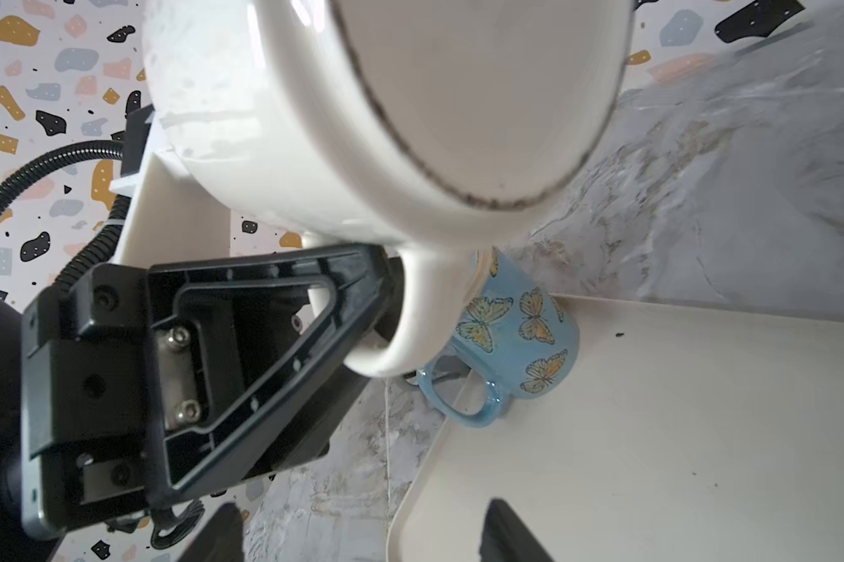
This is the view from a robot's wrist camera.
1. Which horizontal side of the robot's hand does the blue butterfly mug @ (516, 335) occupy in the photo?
Right
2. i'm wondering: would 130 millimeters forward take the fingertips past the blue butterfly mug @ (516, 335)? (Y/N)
N
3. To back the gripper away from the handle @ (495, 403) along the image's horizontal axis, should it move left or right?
Left
